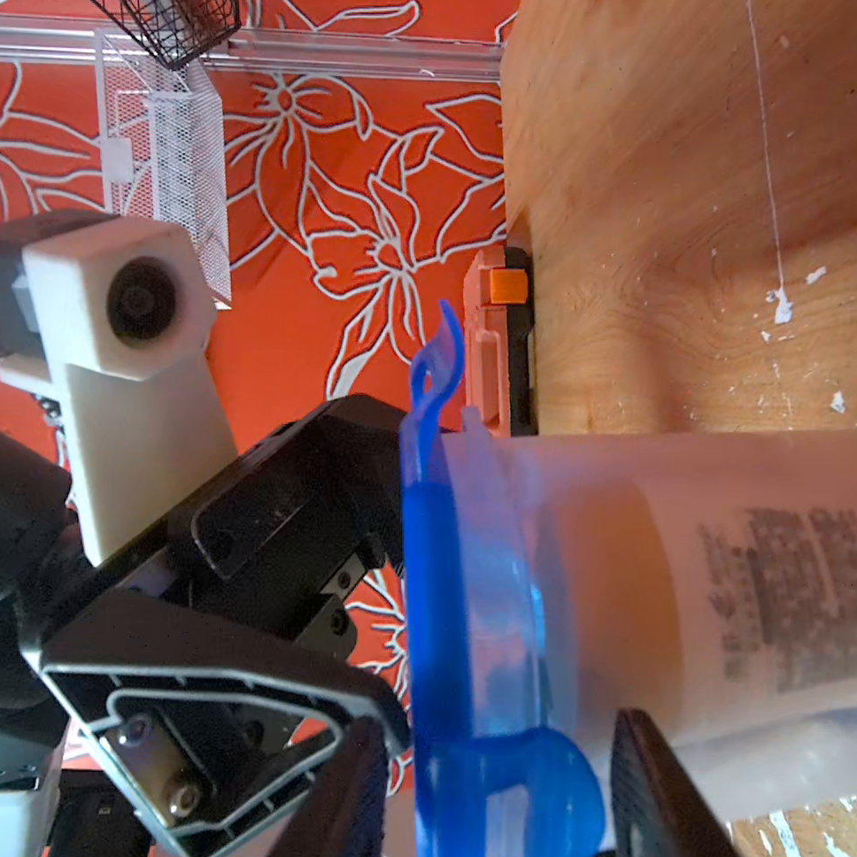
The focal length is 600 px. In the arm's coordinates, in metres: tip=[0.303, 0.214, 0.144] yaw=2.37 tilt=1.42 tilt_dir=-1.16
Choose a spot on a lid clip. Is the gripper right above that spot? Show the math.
Lid clip: at (499, 815)
Where the gripper would land: (799, 716)
Error right in the image ~ 0.006 m, ignoring height (the point only appears left of the landing spot because of the viewpoint)
Error up in the image ~ -0.006 m
Image right, in the arm's axes = (cos(yaw), sin(yaw)) = (cos(2.37), sin(2.37)) = (-0.717, 0.697)
Image up, in the arm's axes = (-sin(yaw), cos(yaw)) = (-0.697, -0.717)
Move = error right * image right + error up * image up = 0.006 * (-0.717, 0.697) + (-0.006) * (-0.697, -0.717) = (0.000, 0.008) m
Target = tip + move = (0.303, 0.214) + (0.000, 0.008) = (0.303, 0.222) m
Distance to move = sqrt(0.000**2 + 0.008**2) = 0.008 m
Lined up (within 0.02 m)? 0.008 < 0.02, so yes
